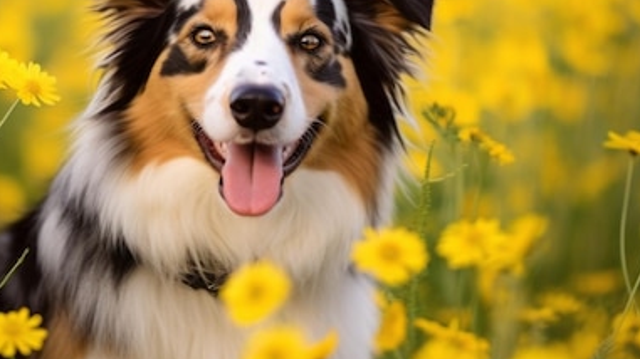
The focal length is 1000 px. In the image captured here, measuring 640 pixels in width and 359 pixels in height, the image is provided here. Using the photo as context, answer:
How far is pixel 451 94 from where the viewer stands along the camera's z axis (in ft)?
13.4

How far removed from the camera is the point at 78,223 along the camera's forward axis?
3.24m

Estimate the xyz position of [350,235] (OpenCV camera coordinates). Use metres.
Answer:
(0.10, 0.19, 3.34)

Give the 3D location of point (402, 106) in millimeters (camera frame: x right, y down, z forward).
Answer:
(296, -265, 3641)

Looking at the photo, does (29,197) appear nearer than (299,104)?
No

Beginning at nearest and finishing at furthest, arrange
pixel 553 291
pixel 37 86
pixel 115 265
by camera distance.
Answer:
pixel 37 86 → pixel 115 265 → pixel 553 291

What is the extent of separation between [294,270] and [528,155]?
2.39 m

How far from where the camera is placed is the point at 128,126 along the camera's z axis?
3309mm

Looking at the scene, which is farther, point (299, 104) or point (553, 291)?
point (553, 291)

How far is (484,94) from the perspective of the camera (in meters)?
5.40

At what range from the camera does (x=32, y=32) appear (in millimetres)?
7959

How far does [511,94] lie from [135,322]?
2.64 metres

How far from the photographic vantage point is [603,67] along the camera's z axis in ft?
19.0

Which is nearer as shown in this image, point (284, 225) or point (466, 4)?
point (284, 225)

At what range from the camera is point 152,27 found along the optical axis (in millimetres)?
3422

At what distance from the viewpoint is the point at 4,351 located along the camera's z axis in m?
2.20

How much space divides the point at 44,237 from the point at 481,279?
1.56m

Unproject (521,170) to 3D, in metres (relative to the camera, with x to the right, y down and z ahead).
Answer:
(1.03, -0.05, 5.23)

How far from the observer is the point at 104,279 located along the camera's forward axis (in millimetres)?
3127

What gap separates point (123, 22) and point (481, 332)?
206cm

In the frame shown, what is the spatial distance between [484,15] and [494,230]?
5588 millimetres

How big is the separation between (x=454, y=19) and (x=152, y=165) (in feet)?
8.43

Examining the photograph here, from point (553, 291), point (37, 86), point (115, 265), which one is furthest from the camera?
point (553, 291)
